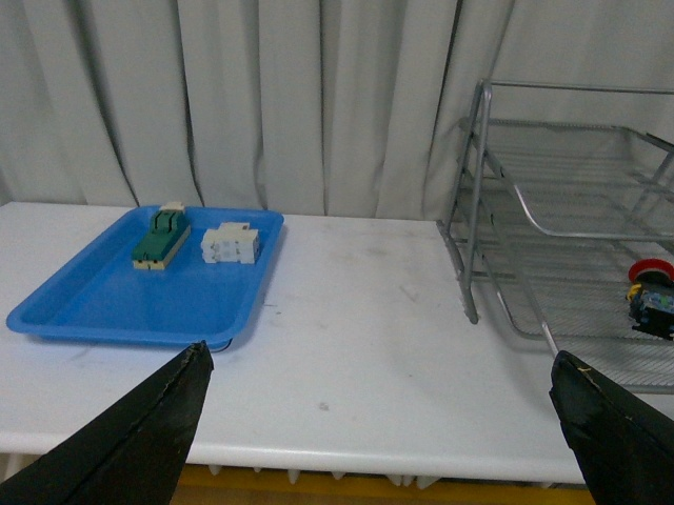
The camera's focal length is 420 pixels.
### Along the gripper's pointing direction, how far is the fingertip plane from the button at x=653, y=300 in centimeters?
Something like 22.1 cm.

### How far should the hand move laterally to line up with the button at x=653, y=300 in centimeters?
27.1 cm to the right to line up with the button at x=653, y=300.

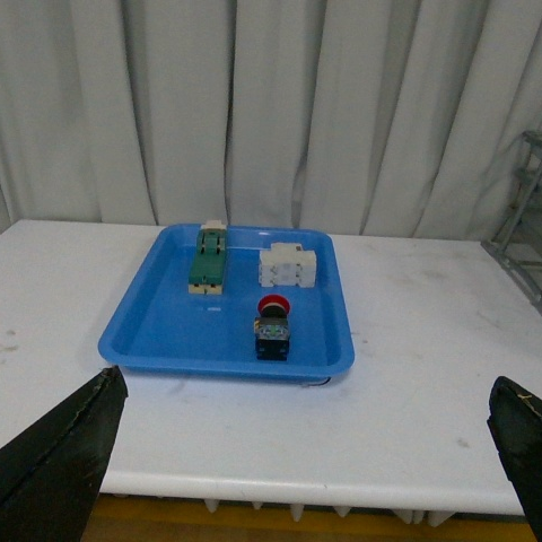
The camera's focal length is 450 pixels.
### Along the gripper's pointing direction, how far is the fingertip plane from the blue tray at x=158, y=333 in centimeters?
Something like 34.0 cm.

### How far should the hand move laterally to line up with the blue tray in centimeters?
12.4 cm to the left to line up with the blue tray.

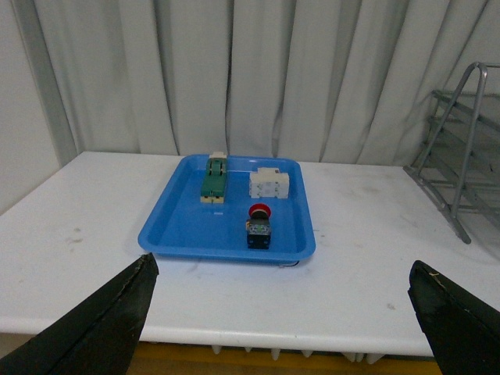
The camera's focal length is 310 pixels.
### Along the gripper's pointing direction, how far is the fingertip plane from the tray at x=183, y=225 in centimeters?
Something like 35.4 cm.

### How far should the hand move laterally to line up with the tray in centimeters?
12.0 cm to the left to line up with the tray.

